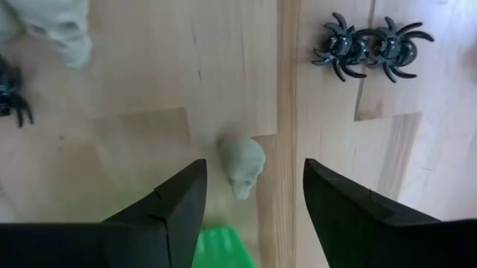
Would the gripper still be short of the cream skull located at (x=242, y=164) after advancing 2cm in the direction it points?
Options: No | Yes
No
